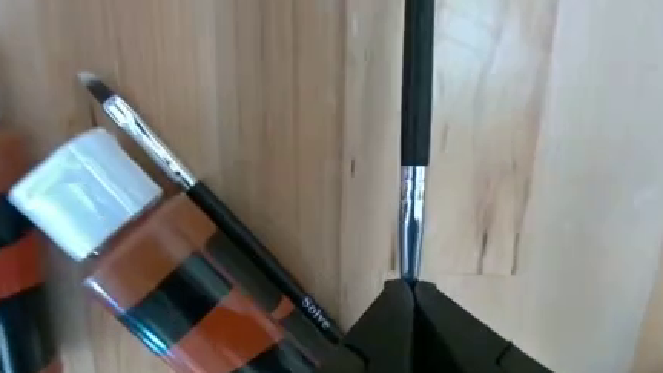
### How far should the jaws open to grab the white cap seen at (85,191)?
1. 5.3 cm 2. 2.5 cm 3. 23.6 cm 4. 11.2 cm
2. 2.5 cm

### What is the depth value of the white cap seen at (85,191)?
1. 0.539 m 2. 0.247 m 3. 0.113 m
3. 0.113 m

